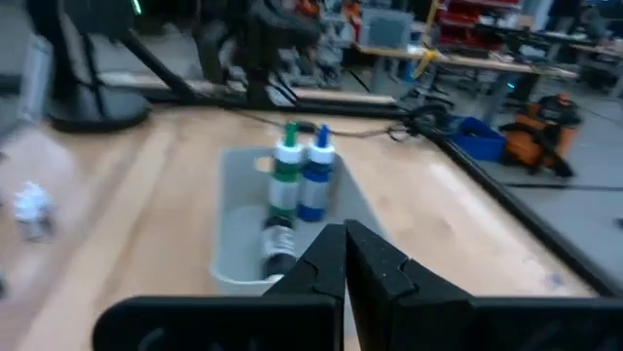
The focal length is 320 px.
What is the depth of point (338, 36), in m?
2.028
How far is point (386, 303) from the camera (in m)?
0.063
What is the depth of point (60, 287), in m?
0.271
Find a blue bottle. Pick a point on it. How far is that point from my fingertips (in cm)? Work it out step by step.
Where the fingertips would meet: at (344, 231), depth ≈ 10.9 cm
Blue bottle: at (321, 150), depth ≈ 33.3 cm
Ahead = object depth - fingertip depth = 33.3 - 10.9 = 22.4 cm
Right of the fingertips ≈ -0.2 cm
Down from the fingertips ≈ -4.7 cm
Distance = √(ahead² + right² + down²) = √(22.4² + (-0.2)² + (-4.7)²) = 22.9 cm
